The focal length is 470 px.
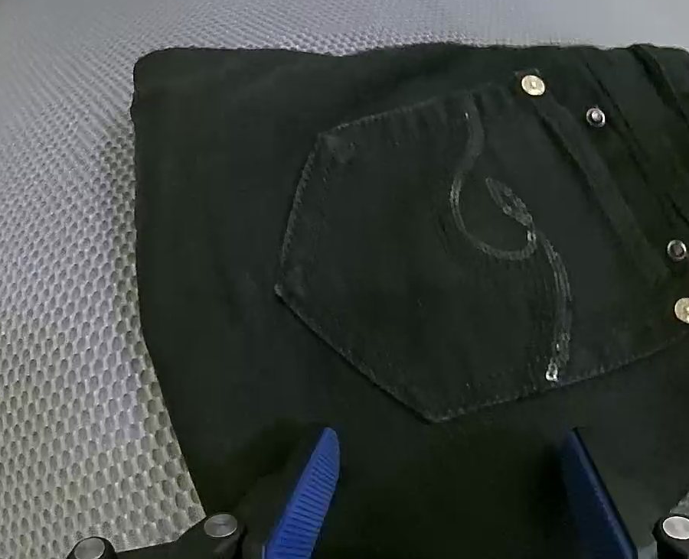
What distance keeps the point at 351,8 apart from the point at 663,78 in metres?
0.197

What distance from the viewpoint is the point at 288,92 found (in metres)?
0.166

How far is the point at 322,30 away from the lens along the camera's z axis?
25.7cm

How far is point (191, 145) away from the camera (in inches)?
6.03

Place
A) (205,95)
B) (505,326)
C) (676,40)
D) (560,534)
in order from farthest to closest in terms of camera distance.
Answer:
(676,40) > (205,95) > (505,326) > (560,534)

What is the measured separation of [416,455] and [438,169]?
0.097 meters

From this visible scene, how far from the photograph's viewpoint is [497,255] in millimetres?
147

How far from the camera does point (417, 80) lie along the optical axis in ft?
0.583

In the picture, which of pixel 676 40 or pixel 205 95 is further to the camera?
pixel 676 40

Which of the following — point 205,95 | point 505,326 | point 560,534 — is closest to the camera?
point 560,534

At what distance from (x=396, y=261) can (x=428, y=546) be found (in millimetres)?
86

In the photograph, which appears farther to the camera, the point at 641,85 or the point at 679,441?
the point at 641,85

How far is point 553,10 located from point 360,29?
176 mm

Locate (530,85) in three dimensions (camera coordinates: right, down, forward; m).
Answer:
(0.075, -0.085, 0.178)

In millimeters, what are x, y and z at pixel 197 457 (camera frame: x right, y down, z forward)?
(-43, 48, 122)

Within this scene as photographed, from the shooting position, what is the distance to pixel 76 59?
0.782 feet

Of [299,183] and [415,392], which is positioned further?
[299,183]

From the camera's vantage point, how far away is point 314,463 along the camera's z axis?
99 mm

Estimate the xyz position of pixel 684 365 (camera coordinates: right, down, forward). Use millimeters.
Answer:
(112, 28, 126)

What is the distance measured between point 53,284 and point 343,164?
125 millimetres

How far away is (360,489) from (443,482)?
2.3 cm

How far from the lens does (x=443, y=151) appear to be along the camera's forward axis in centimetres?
16.5

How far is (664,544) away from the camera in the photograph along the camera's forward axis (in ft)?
0.186
